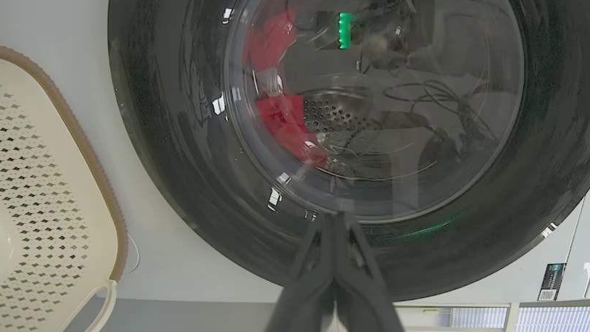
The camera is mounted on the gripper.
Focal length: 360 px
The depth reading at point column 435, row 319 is one hundred thirty-four centimetres.
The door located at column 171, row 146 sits thirty-six centimetres from the camera.
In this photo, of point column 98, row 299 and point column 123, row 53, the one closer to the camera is point column 123, row 53.
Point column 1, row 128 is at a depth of forty-one centimetres.
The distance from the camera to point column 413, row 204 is thirty-eight centimetres.
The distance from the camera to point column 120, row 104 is thirty-five centimetres.
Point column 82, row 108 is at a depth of forty-one centimetres.
